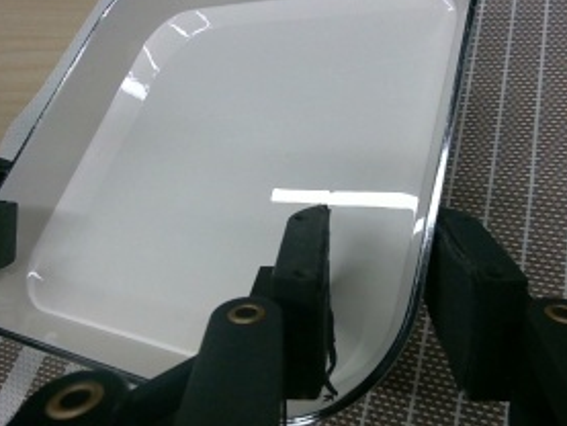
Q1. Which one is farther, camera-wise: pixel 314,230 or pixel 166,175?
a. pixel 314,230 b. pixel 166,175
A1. b

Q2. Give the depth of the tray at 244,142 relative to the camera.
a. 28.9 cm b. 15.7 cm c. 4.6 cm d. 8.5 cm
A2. b

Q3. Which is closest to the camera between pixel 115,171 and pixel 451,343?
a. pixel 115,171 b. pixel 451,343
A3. b

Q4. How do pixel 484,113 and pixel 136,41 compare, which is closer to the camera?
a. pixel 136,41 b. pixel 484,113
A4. b

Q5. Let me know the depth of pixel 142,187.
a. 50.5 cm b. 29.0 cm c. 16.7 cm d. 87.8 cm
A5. c

